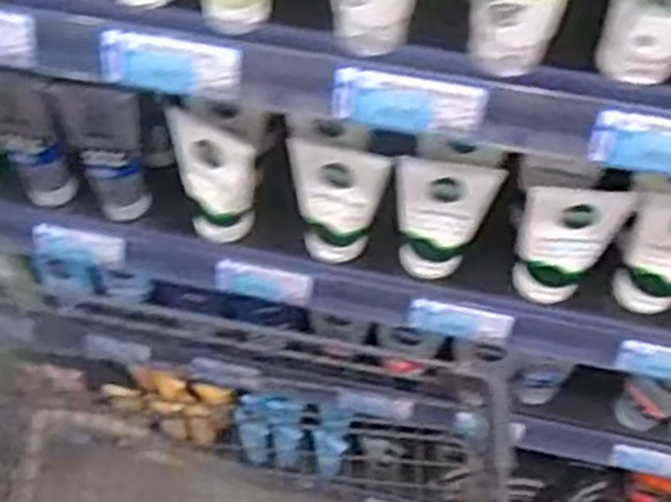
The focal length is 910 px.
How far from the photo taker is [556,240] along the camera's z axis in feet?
2.31

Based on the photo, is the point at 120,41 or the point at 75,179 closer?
the point at 120,41

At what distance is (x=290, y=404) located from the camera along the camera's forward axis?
4.019ft

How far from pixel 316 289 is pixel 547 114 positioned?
328mm

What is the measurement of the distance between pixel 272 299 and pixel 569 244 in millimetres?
259

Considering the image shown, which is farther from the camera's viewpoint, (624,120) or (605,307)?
(605,307)

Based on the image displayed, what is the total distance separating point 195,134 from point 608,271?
35.6cm

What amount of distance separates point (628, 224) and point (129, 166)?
0.40 m

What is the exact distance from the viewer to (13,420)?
105.6 cm

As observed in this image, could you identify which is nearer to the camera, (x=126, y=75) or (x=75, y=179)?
(x=126, y=75)

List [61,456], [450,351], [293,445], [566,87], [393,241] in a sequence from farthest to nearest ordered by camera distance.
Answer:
[61,456] > [293,445] > [450,351] > [393,241] > [566,87]

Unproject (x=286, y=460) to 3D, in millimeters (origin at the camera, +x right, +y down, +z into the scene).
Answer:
(-68, 292, 1260)

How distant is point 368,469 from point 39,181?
69.5 centimetres

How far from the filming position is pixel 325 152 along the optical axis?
0.70 meters

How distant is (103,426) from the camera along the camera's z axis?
1084mm

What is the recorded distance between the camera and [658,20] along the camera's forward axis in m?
0.47

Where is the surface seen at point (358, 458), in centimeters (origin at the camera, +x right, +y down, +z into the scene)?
(3.1, 28.6, 126.0)

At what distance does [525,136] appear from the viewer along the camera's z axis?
0.54 meters

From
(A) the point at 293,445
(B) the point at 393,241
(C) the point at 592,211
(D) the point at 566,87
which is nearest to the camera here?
(D) the point at 566,87

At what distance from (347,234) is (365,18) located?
0.28m

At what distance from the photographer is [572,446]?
1036 millimetres

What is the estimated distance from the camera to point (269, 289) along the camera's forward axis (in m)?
0.80

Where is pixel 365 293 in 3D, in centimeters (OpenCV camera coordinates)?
(2.6, 3.7, 80.0)
